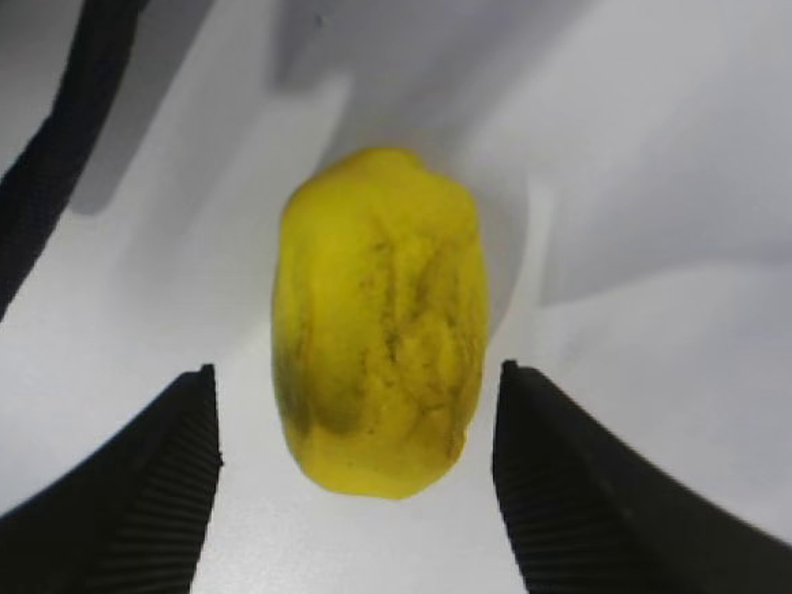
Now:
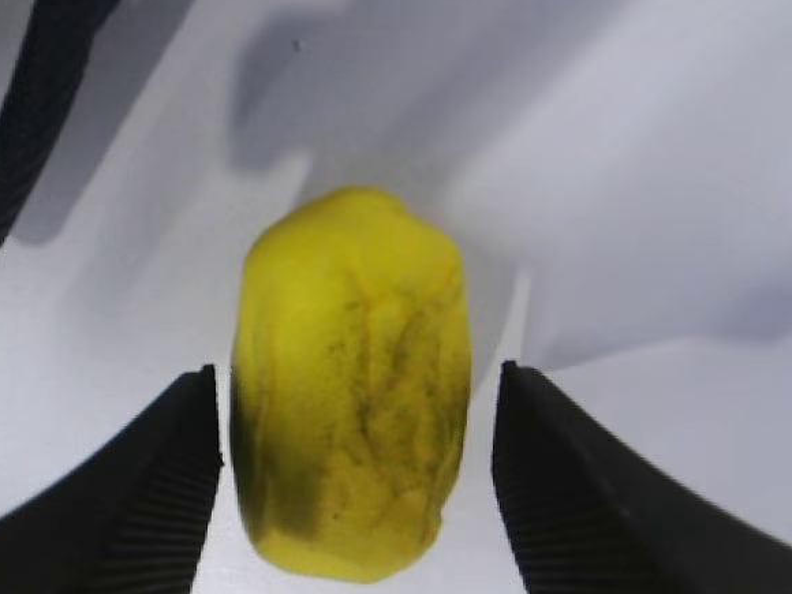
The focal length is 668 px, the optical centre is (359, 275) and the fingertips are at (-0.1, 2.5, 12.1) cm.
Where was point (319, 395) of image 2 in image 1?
[352, 325]
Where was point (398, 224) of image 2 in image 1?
[417, 176]
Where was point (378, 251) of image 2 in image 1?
[400, 200]
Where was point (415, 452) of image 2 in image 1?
[439, 375]
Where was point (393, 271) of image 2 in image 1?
[414, 216]
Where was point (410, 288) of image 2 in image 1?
[429, 231]
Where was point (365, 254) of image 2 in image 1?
[388, 203]
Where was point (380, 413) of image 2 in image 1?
[406, 340]
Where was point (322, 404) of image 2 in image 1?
[355, 333]
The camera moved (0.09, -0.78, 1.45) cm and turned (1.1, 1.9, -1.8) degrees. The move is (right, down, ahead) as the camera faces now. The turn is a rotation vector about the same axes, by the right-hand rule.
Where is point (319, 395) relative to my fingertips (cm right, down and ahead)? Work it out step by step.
Same point in image 1: (352, 325)
Lens distortion: small
Without the rotation = (352, 325) rotated by (-1.1, -1.9, 1.8) degrees = (328, 337)
Disparity in y = 337 - 395 = -58 px
Pixels from centre = 337 - 275 = 62 px
Depth = (focal length × move down - pixels from centre × move ahead) / disparity = (668 × (-0.78) - 62 × 1.45) / (-58) = (-521.04 - 89.9) / (-58) = -610.94 / (-58) = 10.5 cm
Right of the camera = (x - centre x) × depth / focal length = (319 - 359) × 10.5 / 668 = -0.6 cm
Down from the camera = (y - centre y) × depth / focal length = (395 - 275) × 10.5 / 668 = 1.9 cm
Offset = (right, down, depth) - fingertips = (-0.6, 1.9, 10.5) - (-0.1, 2.5, 12.1) = (-0.5, -0.6, -1.6) cm
If I closed now, would that point be between the fingertips? maybe
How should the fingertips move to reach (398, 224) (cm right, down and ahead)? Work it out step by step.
Same point in image 1: (417, 176)
Lens distortion: small
Without the rotation = (417, 176) rotated by (-1.1, -1.9, 1.8) degrees = (397, 191)
Disparity in y = 191 - 224 = -33 px
Pixels from centre = 191 - 275 = -84 px
Depth = (focal length × move down - pixels from centre × move ahead) / disparity = (668 × (-0.78) - (-84) × 1.45) / (-33) = (-521.04 - (-121.8)) / (-33) = -399.24 / (-33) = 12.1 cm
Right of the camera = (x - centre x) × depth / focal length = (398 - 359) × 12.1 / 668 = 0.7 cm
Down from the camera = (y - centre y) × depth / focal length = (224 - 275) × 12.1 / 668 = -0.9 cm
Offset = (right, down, depth) - fingertips = (0.7, -0.9, 12.1) - (-0.1, 2.5, 12.1) = (0.8, -3.4, 0.0) cm
If I closed now, would that point be between the fingertips? no
